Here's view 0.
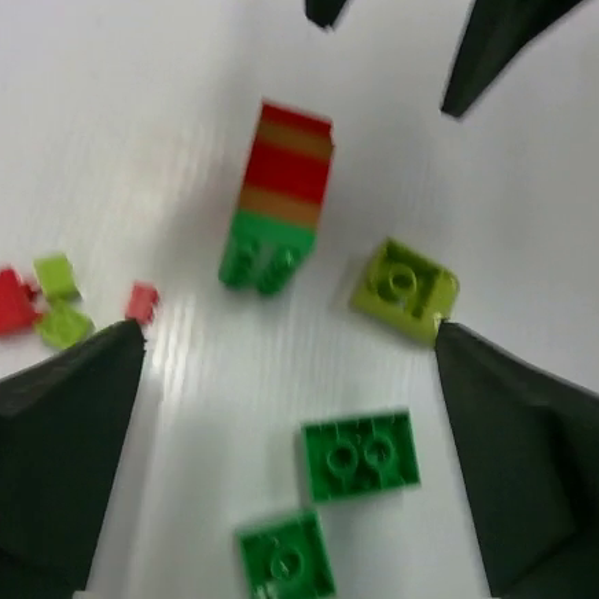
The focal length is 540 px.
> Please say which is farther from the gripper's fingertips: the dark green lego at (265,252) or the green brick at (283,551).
green brick
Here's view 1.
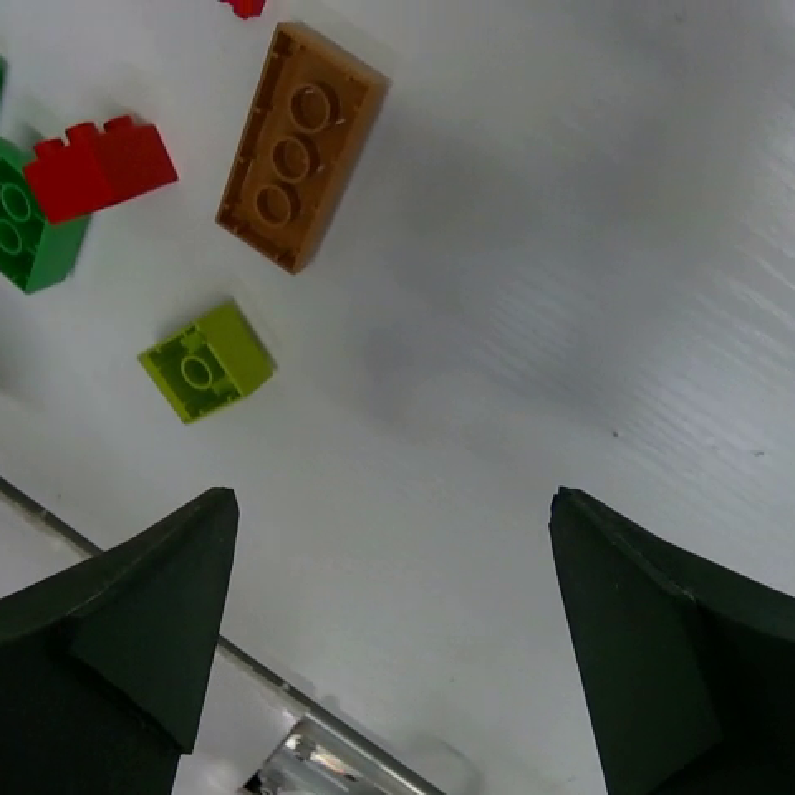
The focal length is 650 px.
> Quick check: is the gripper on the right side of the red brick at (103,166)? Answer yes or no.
Yes
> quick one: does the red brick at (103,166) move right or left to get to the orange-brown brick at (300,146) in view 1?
right
